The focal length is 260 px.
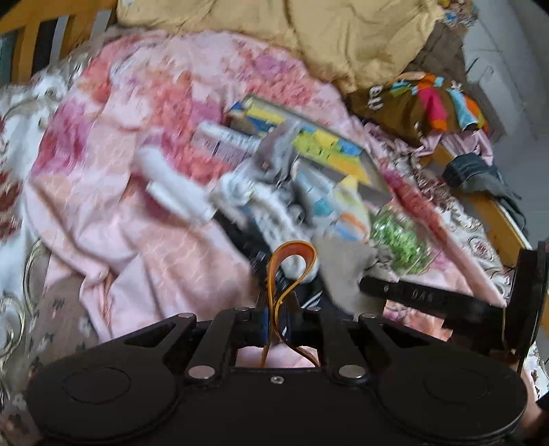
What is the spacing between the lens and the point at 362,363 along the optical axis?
0.203 ft

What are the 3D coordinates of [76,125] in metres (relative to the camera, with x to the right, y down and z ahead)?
(-0.194, -0.107, 0.171)

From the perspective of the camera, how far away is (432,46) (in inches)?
26.94

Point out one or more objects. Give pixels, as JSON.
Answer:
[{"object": "grey bag", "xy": [343, 268]}, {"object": "orange band", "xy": [292, 254]}]

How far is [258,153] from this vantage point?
29.9 cm

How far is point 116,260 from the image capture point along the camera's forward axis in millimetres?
164

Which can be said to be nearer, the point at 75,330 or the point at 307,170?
the point at 75,330

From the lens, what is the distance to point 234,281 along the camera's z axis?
196 millimetres

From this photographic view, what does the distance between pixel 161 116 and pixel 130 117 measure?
54mm

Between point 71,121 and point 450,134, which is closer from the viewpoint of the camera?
point 71,121

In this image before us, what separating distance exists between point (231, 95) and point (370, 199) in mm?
358

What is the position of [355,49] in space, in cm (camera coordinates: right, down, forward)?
(33.4, -80.3, 84.6)

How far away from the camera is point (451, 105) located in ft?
2.139

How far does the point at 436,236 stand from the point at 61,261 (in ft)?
2.032

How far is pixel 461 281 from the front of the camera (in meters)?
0.401

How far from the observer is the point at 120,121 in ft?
0.696

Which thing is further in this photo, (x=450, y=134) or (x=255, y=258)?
(x=450, y=134)

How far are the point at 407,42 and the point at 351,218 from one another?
93.2 cm
